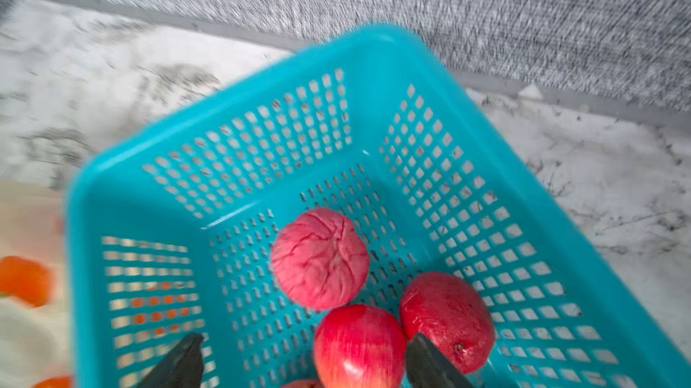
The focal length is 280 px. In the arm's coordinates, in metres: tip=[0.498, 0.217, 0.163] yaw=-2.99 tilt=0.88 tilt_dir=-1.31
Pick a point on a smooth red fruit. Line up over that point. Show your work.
Smooth red fruit: at (359, 336)
Where the gripper would land: (326, 343)
Gap right in the picture ≈ 0.021 m
Gap up in the picture ≈ 0.005 m
Picture right, in the arm's axes = (cos(yaw), sin(yaw)) = (cos(-2.99), sin(-2.99)) = (-0.989, -0.151)
Picture up, in the arm's axes = (-sin(yaw), cos(yaw)) = (0.151, -0.989)
Move = gap right × picture right + gap up × picture up = 0.021 × (-0.989, -0.151) + 0.005 × (0.151, -0.989) = (-0.020, -0.008) m
Target = tip + move = (0.498, 0.217) + (-0.020, -0.008) = (0.478, 0.209) m
Distance to move = √((-0.020)² + (-0.008)²) = 0.022 m
Lined up already (within 0.02 m)? 0.022 ≥ 0.02, so no
